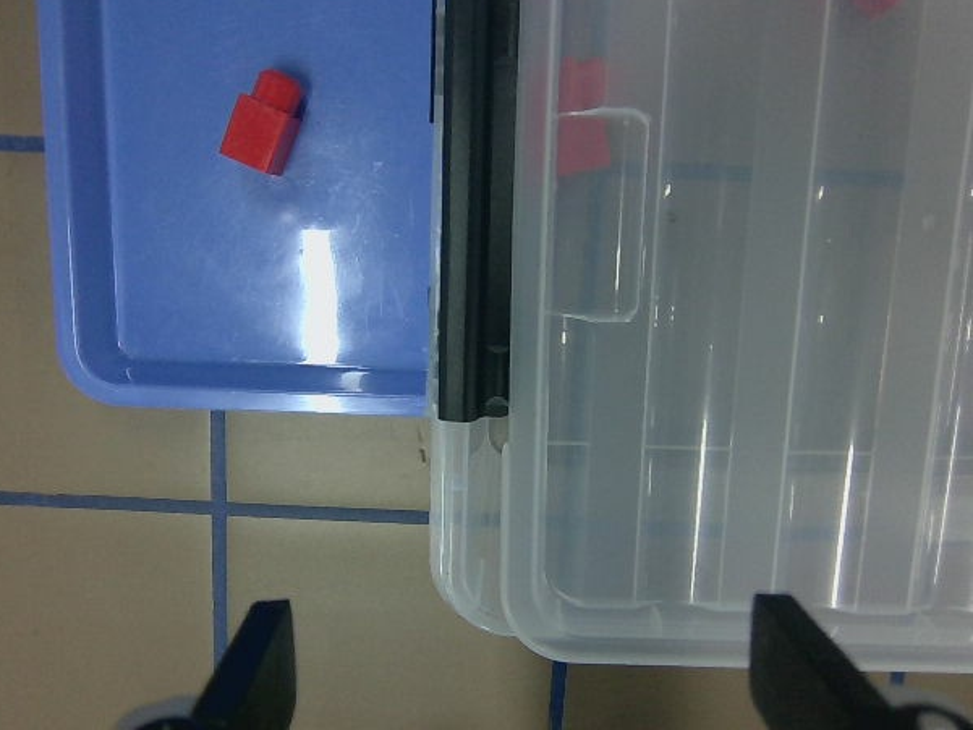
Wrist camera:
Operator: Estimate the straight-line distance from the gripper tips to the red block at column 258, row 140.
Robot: 35.2 cm.
